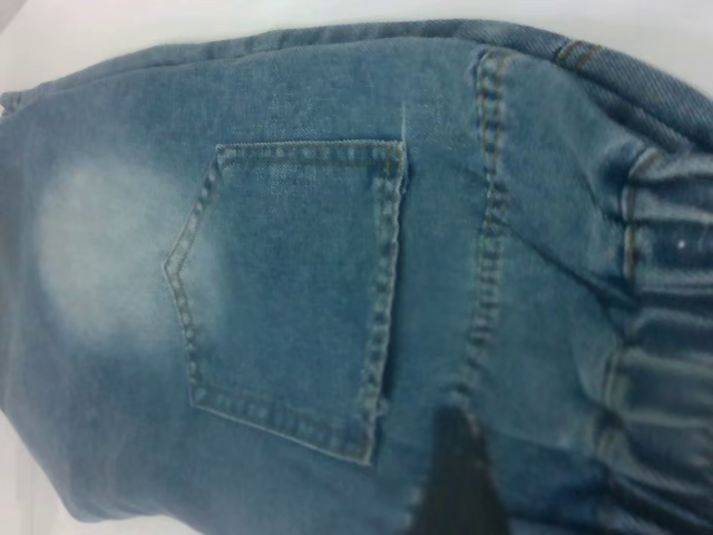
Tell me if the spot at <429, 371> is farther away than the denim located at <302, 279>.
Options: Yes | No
No
